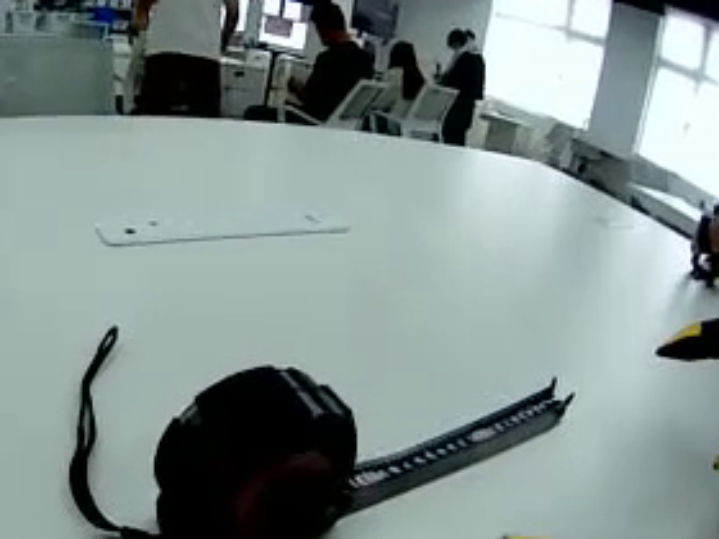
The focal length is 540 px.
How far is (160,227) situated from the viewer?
0.523m

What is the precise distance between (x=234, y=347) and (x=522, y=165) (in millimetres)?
1732

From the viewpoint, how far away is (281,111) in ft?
10.638

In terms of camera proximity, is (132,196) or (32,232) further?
(132,196)

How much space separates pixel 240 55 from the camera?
12.023 feet

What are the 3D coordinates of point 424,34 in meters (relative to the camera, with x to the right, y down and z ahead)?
(1.061, -3.198, 7.015)

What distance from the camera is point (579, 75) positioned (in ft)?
19.311

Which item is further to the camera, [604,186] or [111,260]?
[604,186]

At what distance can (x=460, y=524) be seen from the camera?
275 mm

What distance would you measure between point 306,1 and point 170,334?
13.175 ft

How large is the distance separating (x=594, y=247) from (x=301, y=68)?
121.41 inches

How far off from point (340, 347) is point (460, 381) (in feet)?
0.325

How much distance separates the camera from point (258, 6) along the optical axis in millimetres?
3761

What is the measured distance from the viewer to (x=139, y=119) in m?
1.013

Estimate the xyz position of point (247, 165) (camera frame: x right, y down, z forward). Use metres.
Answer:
(-0.173, -0.166, 0.839)

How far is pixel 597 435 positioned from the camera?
15.70 inches

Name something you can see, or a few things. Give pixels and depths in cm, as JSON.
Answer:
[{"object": "case", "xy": [258, 465], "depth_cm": 18.7}]

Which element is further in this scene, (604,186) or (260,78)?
(604,186)
